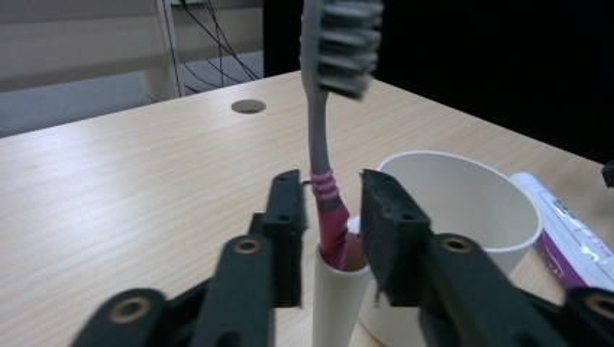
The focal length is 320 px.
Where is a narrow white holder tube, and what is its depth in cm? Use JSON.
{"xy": [339, 288], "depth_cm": 11.6}
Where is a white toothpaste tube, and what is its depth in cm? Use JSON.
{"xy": [578, 256], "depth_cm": 22.5}
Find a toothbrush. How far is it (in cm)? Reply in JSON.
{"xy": [339, 35], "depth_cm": 7.2}
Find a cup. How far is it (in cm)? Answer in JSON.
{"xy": [477, 206], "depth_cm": 18.0}
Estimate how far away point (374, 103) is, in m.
0.485
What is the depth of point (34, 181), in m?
0.290
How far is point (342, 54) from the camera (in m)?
0.074
